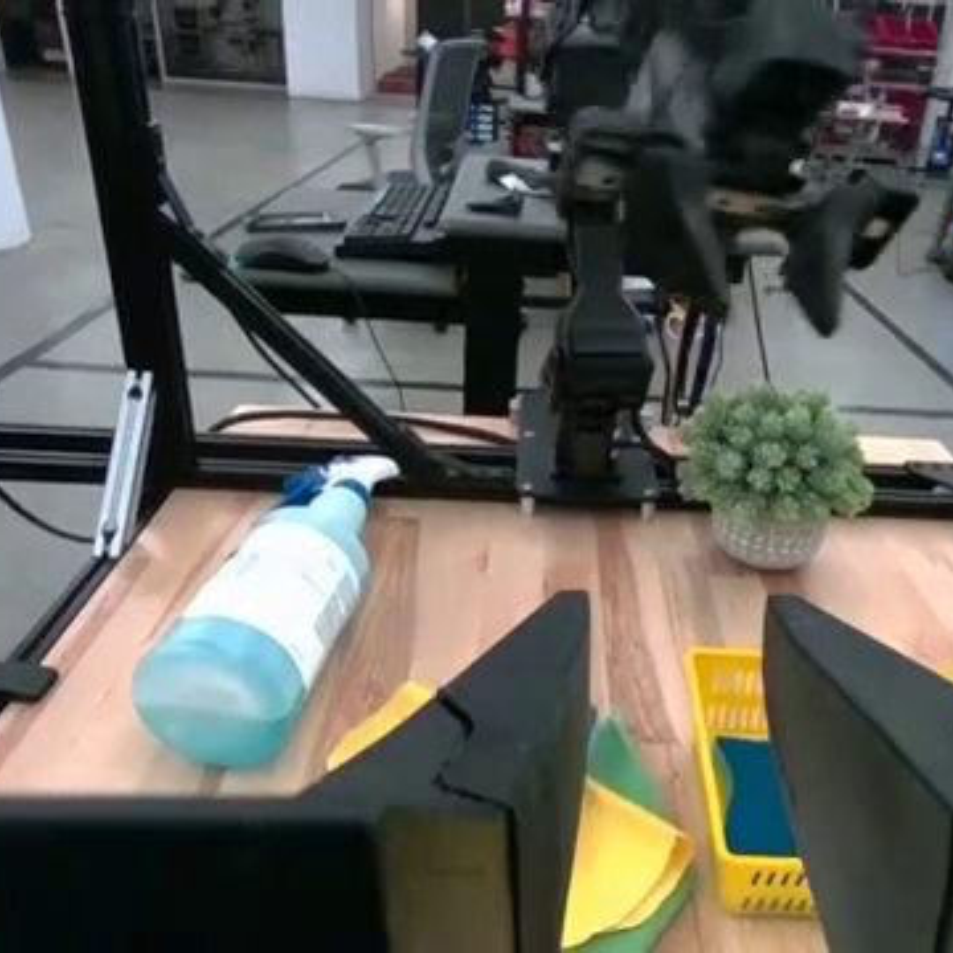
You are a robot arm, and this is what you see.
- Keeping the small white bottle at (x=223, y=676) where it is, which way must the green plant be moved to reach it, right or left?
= left
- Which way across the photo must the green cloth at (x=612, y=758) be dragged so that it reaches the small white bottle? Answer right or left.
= left
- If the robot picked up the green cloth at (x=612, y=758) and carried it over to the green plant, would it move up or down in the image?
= up
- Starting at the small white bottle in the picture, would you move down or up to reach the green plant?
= up
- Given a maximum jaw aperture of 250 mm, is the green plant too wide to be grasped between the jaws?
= No
